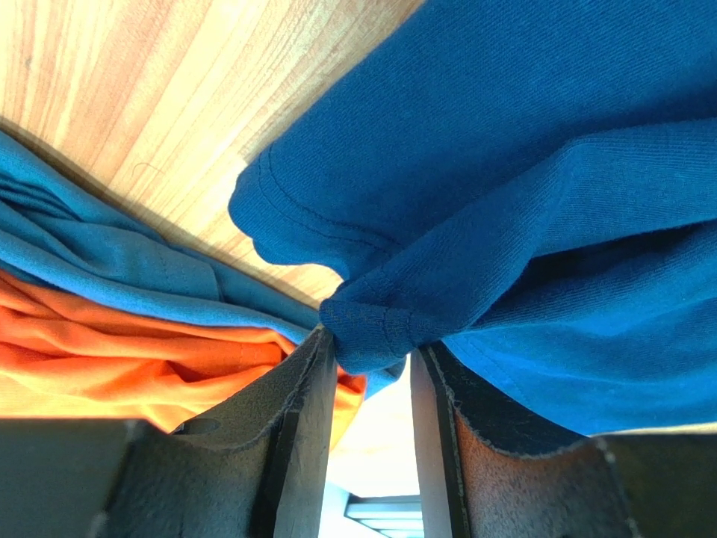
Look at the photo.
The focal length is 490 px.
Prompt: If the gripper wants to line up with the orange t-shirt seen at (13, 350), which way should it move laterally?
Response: left

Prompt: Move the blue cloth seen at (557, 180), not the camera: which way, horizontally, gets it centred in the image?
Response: left

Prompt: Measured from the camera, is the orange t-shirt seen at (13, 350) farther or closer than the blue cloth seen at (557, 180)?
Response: farther

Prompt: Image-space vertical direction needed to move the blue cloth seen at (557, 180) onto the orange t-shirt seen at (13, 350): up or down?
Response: down

